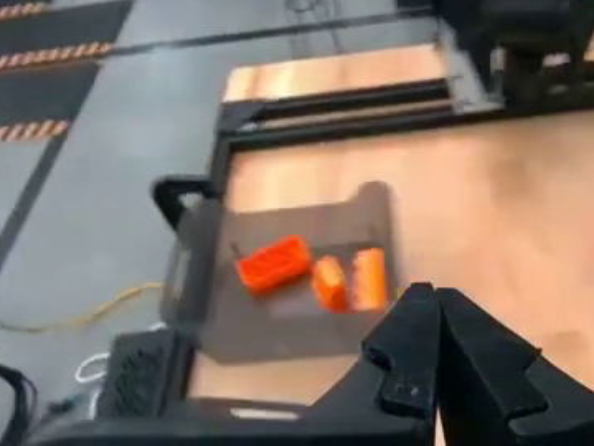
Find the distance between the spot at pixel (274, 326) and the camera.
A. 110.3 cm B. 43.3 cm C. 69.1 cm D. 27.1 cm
B
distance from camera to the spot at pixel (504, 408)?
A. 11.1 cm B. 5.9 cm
B
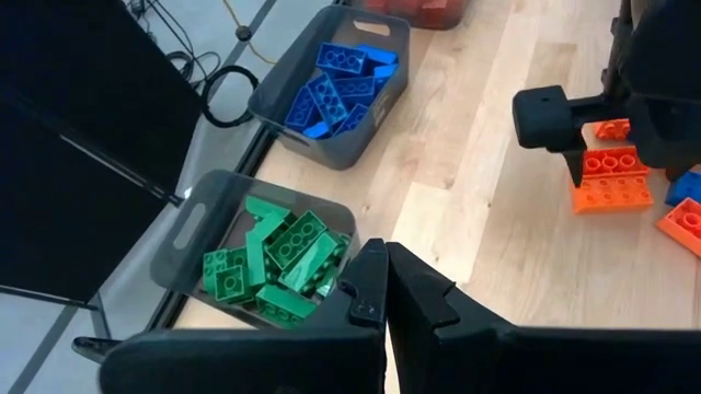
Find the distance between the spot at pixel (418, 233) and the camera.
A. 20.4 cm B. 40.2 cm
B
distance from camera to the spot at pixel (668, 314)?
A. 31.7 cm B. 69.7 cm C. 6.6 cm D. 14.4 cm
A
